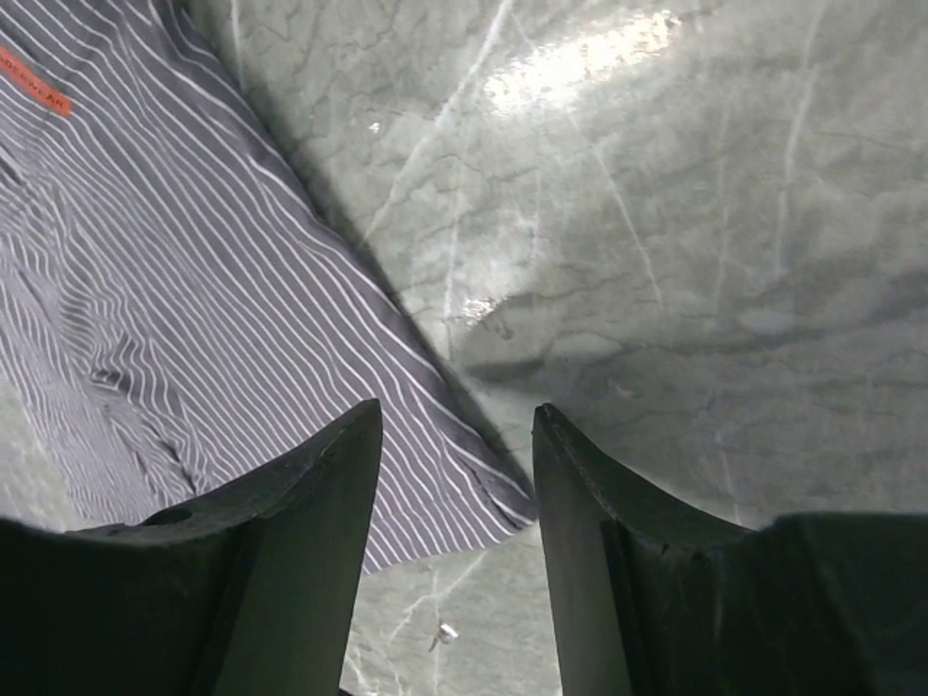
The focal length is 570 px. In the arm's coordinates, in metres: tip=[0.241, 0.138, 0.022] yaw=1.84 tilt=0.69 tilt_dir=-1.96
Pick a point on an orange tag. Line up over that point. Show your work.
Orange tag: pixel (32, 83)
Spot straight below the gripper: (482, 393)
Offset right in the image ≈ -0.201 m
Offset up in the image ≈ 0.075 m
Image right, in the arm's axes = (cos(yaw), sin(yaw)) = (cos(1.84), sin(1.84)) = (-0.266, 0.964)
Image up, in the arm's axes = (-sin(yaw), cos(yaw)) = (-0.964, -0.266)
Move = offset right × image right + offset up × image up = -0.201 × (-0.266, 0.964) + 0.075 × (-0.964, -0.266) = (-0.019, -0.214) m
Target = tip + move = (0.241, 0.138) + (-0.019, -0.214) = (0.222, -0.076) m
Distance to move = √((-0.019)² + (-0.214)²) = 0.215 m
Lined up before moving (within 0.02 m)? 0.215 ≥ 0.02, so no
